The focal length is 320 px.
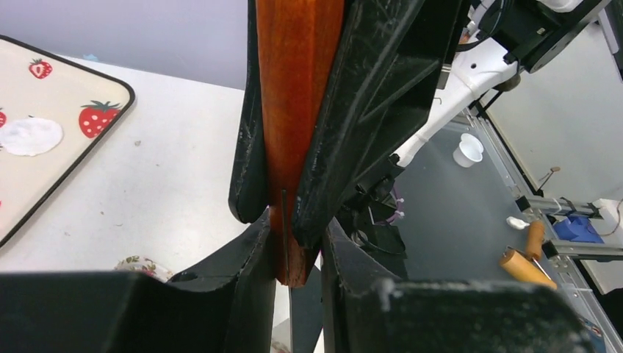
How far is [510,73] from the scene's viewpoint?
0.39m

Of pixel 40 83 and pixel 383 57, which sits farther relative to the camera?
pixel 40 83

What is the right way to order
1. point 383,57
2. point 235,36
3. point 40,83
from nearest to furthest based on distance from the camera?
point 383,57, point 40,83, point 235,36

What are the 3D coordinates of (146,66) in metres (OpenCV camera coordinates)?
(-0.334, -0.233, 0.646)

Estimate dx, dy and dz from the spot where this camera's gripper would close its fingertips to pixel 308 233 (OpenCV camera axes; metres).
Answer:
(0.005, -0.002, -0.060)

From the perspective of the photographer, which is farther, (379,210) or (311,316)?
(379,210)

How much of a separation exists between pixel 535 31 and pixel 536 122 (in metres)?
2.21

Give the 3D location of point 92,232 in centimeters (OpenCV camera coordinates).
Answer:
(-28.3, 6.8, 41.0)

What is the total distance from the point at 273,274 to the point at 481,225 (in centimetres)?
66.6

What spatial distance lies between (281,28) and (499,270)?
2.266ft

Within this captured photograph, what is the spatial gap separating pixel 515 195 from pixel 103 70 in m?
0.93

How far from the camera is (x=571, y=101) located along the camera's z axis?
1961 mm

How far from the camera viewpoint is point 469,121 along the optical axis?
35.47 inches

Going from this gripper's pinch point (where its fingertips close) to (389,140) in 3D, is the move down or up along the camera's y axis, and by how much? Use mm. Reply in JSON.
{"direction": "up", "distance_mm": 32}

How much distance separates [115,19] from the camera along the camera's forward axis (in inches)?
22.32

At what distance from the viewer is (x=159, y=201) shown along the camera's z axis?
466 millimetres

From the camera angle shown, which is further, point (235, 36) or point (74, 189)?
point (235, 36)

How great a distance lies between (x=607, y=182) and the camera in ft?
6.05

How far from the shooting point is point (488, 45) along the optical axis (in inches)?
15.49

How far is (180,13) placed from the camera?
572 mm

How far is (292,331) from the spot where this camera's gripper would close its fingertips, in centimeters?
31.4

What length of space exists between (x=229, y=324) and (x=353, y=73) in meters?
0.07

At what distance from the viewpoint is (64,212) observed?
0.41 m

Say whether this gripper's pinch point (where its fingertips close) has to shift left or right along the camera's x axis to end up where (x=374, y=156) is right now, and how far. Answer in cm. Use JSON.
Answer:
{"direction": "right", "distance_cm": 2.8}

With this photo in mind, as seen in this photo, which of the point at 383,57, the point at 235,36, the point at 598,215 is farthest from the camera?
the point at 598,215

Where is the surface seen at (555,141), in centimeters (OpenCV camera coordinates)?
(161.0, -25.5, 206.1)

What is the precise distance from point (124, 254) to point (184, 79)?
0.37 metres
